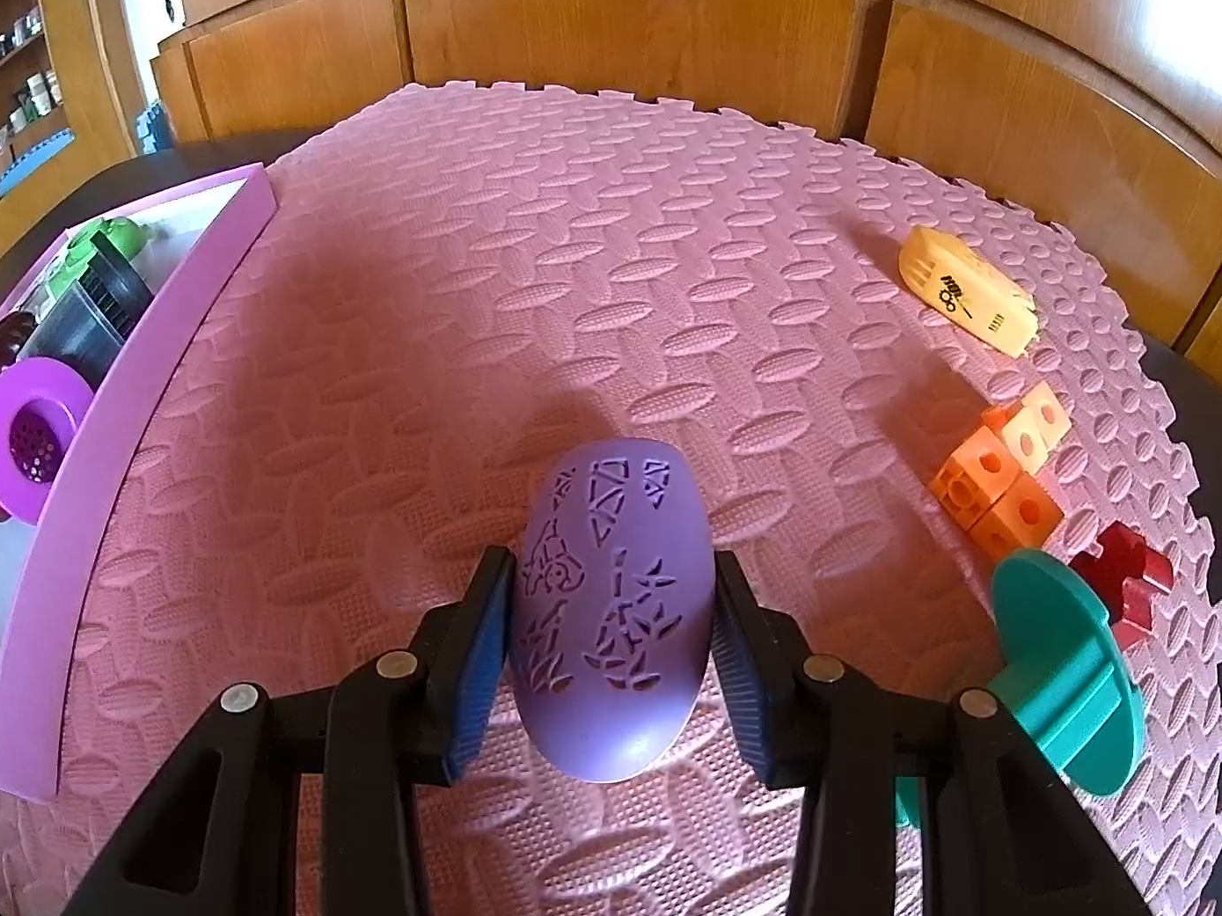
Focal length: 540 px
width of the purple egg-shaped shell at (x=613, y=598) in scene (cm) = 3.9
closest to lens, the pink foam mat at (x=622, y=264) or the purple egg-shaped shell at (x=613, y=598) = purple egg-shaped shell
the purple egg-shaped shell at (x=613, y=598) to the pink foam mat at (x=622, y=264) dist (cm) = 14.9
